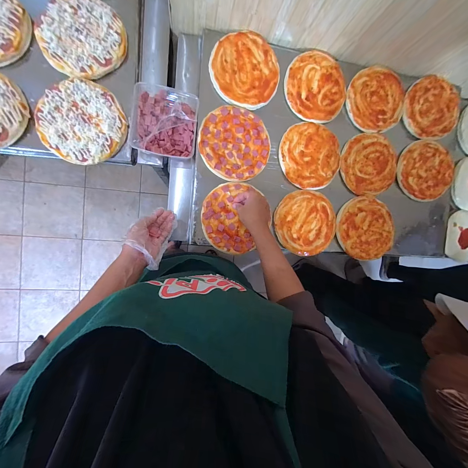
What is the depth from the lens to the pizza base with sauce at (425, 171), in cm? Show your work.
Opposite edges: (425, 140), (425, 201)
Real size across the view: about 20.6 cm
Size in the image = 201 - 140 = 61 px
Focal length: about 220 px
Distance = focal length * real size / size in the image = 220 * 20.6 / 61 = 74.3 cm
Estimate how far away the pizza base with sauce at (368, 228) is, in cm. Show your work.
Opposite edges: (364, 196), (364, 260)
Real size across the view: about 21.0 cm
Size in the image = 260 - 196 = 64 px
Distance = focal length * real size / size in the image = 220 * 21.0 / 64 = 72.2 cm
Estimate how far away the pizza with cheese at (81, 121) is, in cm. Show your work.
Opposite edges: (34, 120), (127, 120)
Real size across the view: about 23.1 cm
Size in the image = 127 - 34 = 93 px
Distance = focal length * real size / size in the image = 220 * 23.1 / 93 = 54.6 cm
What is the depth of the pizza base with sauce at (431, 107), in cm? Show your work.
Opposite edges: (431, 75), (431, 139)
Real size across the view: about 21.2 cm
Size in the image = 139 - 75 = 64 px
Distance = focal length * real size / size in the image = 220 * 21.2 / 64 = 72.9 cm
